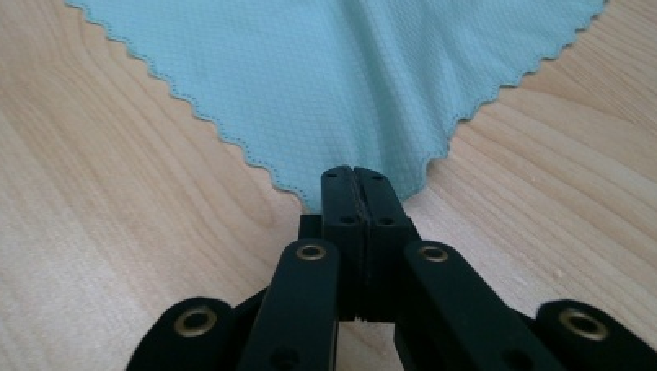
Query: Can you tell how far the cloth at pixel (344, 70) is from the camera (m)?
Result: 0.141 m
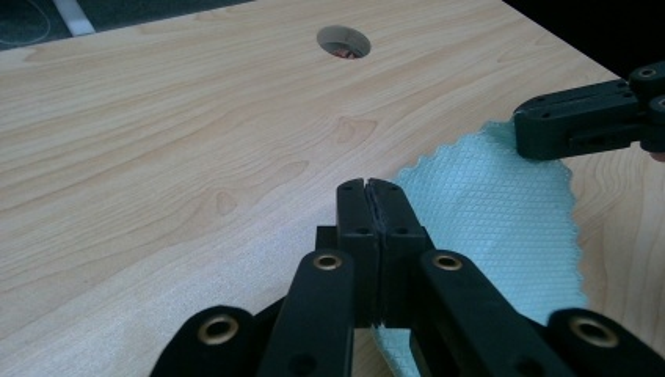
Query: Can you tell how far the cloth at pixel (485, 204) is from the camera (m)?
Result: 0.154 m
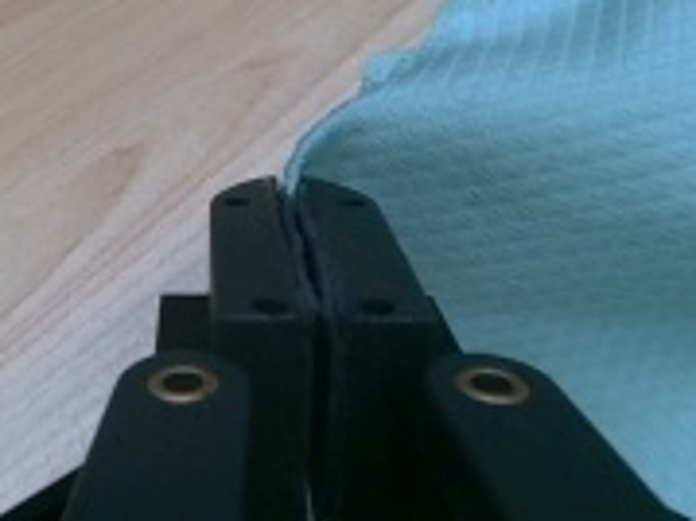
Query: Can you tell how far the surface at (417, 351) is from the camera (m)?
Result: 0.081 m
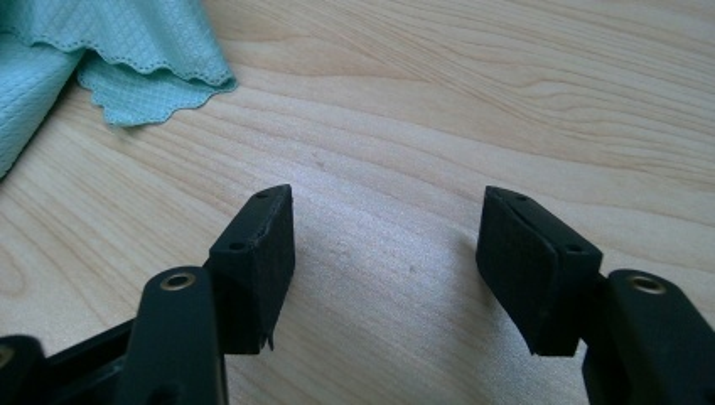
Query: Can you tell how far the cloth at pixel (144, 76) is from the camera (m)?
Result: 0.143 m
